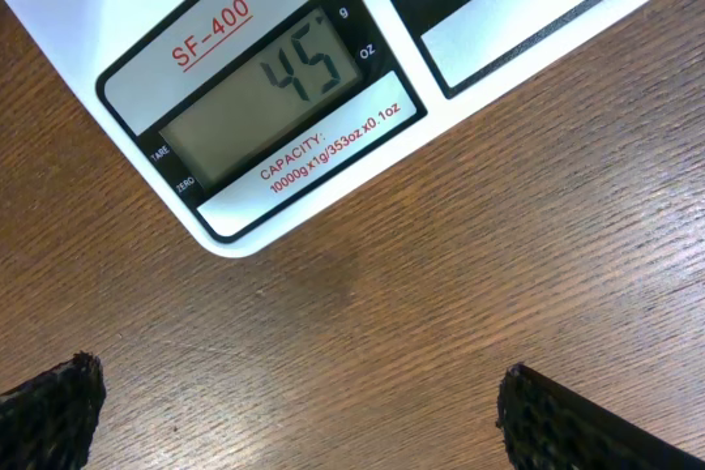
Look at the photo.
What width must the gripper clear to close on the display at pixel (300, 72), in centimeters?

2.0 centimeters.

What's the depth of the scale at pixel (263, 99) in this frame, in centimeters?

10.8 centimeters.

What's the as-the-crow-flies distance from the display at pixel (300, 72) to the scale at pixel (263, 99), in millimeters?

12 millimeters.

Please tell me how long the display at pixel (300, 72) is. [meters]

0.051 meters.

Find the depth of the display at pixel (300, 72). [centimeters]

10.5 centimeters.

